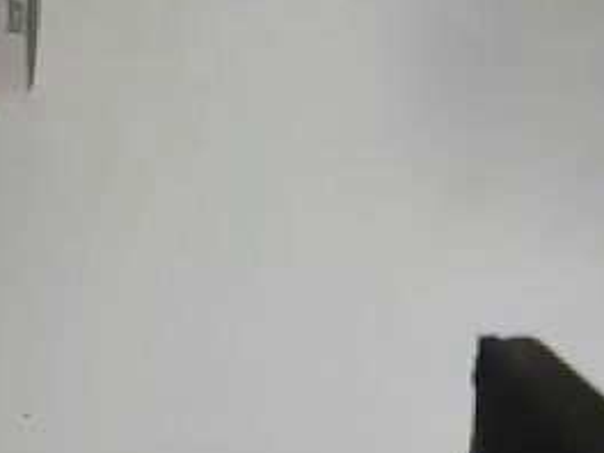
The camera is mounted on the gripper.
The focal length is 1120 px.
Operator: Find the depth of the point at (33, 422). I need it in meters. Round it.
Robot: 0.39 m
Operator: What distance separates the point at (440, 289) from the camera in meters? Round it.
Robot: 0.34 m
Operator: Depth estimate for the point at (584, 362), please. I need it in meters. Round it.
Robot: 0.33 m
Operator: Give me the range from the camera to the point at (339, 284). I need it in meters. Round it.
Robot: 0.35 m
Operator: How far from the point at (584, 362) is the point at (339, 284) in meters? Round it.
Robot: 0.07 m
Operator: Estimate how far from the lens the point at (401, 245) is. I need it in meters. Round it.
Robot: 0.34 m
